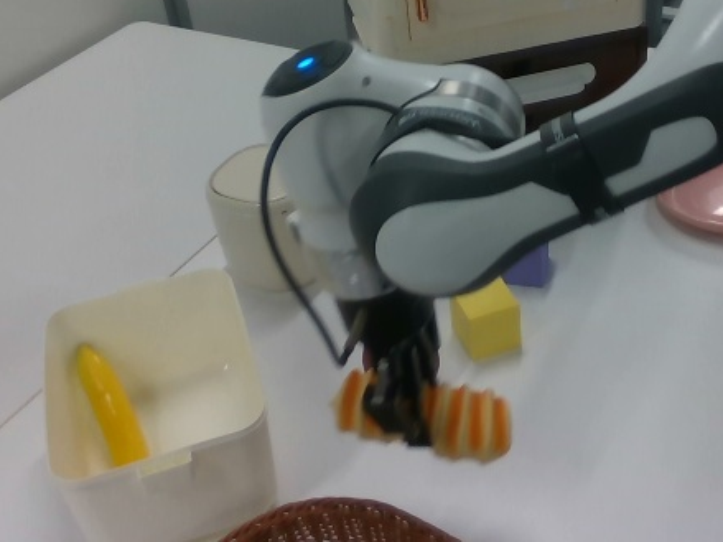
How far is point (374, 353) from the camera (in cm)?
77.1
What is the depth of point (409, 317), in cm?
75.8
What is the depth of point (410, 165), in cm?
59.3
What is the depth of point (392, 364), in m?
0.77
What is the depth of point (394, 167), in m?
0.60
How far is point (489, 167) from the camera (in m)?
0.58
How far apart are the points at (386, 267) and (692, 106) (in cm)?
20.0
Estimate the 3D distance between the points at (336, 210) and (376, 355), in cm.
14.3
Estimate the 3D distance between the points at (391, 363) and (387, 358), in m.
0.005
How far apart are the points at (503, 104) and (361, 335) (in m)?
0.22
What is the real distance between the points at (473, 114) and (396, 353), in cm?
23.0
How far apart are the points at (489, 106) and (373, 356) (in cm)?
23.7
